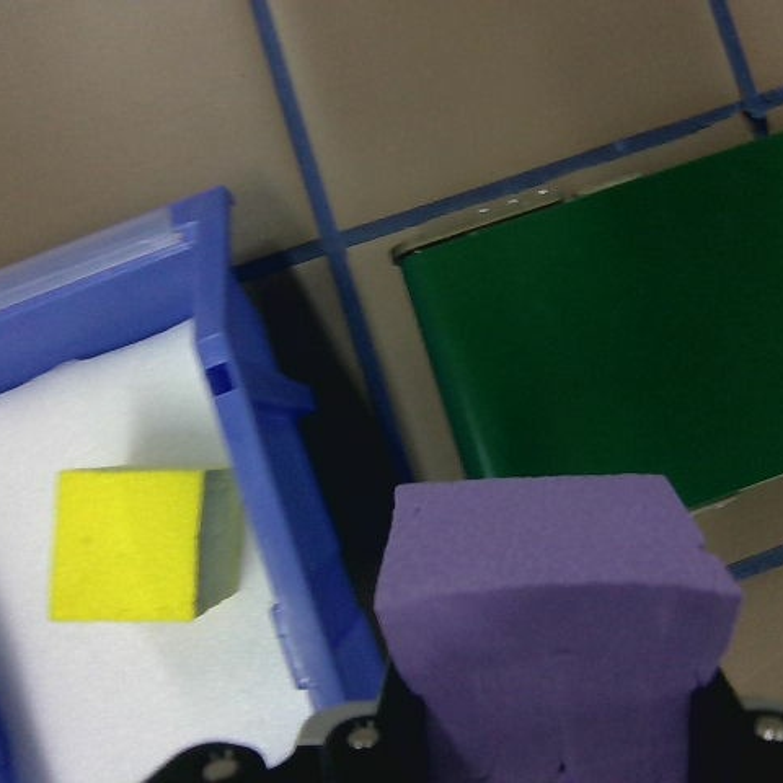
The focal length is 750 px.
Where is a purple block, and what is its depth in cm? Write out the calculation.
Location: (557, 612)
Edges: (384, 628), (731, 628)
Size in pixels = 731 − 384 = 347 px
Real size ≈ 5.7 cm
Distance = focal length × real size ÷ size in pixels = 750 × 5.7 ÷ 347 = 12.3 cm
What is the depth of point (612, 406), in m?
0.34
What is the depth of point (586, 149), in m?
0.42
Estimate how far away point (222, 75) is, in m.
0.42
